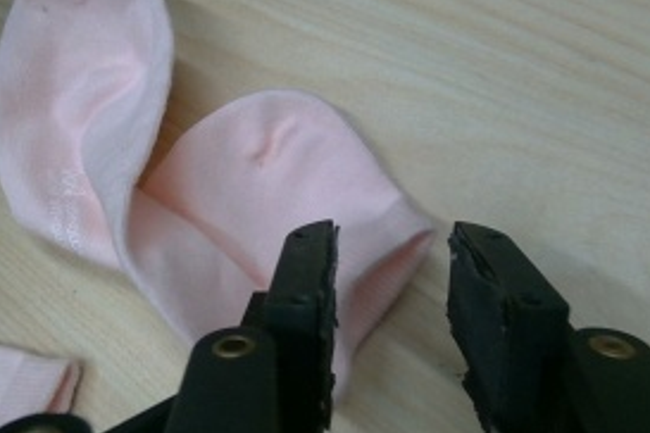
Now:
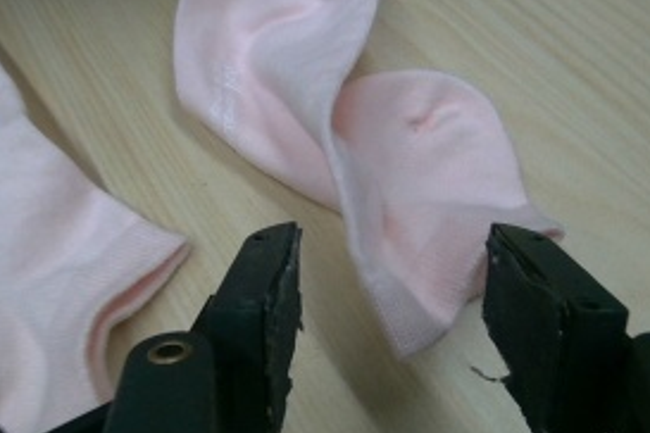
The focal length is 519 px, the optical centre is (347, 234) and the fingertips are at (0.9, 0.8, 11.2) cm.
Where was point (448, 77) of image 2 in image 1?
[270, 93]
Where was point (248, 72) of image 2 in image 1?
[84, 172]
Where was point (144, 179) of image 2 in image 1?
[19, 311]
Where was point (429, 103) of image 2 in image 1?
[263, 130]
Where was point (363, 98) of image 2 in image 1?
[190, 160]
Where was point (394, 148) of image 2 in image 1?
[246, 194]
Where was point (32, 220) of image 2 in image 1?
out of view
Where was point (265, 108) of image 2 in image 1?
[102, 209]
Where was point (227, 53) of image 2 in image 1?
[63, 155]
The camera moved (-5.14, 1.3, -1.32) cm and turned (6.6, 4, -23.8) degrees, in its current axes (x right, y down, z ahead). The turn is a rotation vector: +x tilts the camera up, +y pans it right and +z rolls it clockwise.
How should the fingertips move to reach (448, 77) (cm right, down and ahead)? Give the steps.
Same point in image 1: (270, 93)
Lens distortion: small
Corrected for the turn = (270, 93) rotated by (-6.6, -4, 23.8) degrees = (287, 127)
Shift in x = 287 − 448 = -161 px
Pixels from centre = 287 − 347 = -60 px
Depth = (focal length × move right − pixels from centre × move ahead) / shift = (519 × (-5.14) − (-60) × (-1.32)) / (-161) = (-2667.66 − 79.2) / (-161) = -2746.86 / (-161) = 17.1 cm
Right of the camera = (x − centre x) × depth / focal length = (448 − 347) × 17.1 / 519 = 3.3 cm
Down from the camera = (y − centre y) × depth / focal length = (77 − 234) × 17.1 / 519 = -5.2 cm
From the fingertips = (right, down, depth) − fingertips = (3.3, -5.2, 17.1) − (0.9, 0.8, 11.2) = (2.4, -6.0, 5.9) cm
Between the fingers? no
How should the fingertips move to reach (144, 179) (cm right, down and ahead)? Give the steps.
Same point in image 1: (19, 311)
Lens distortion: small
Corrected for the turn = (19, 311) rotated by (-6.6, -4, 23.8) degrees = (-53, 220)
Shift in x = -53 − 144 = -197 px
Pixels from centre = -53 − 347 = -400 px
Depth = (focal length × move right − pixels from centre × move ahead) / shift = (519 × (-5.14) − (-400) × (-1.32)) / (-197) = (-2667.66 − 528) / (-197) = -3195.66 / (-197) = 16.2 cm
Right of the camera = (x − centre x) × depth / focal length = (144 − 347) × 16.2 / 519 = -6.3 cm
Down from the camera = (y − centre y) × depth / focal length = (179 − 234) × 16.2 / 519 = -1.7 cm
From the fingertips = (right, down, depth) − fingertips = (-6.3, -1.7, 16.2) − (0.9, 0.8, 11.2) = (-7.2, -2.5, 5.0) cm
Between the fingers? no
